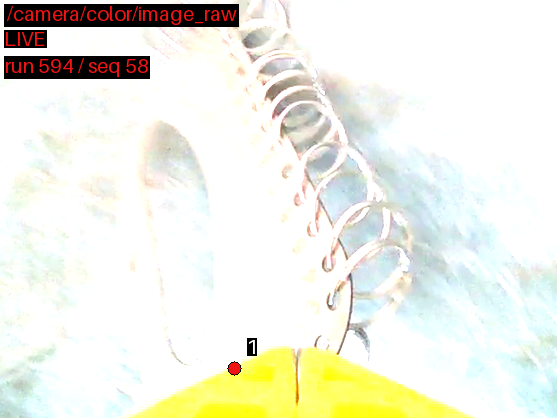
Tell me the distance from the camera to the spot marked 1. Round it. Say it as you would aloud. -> eight centimetres
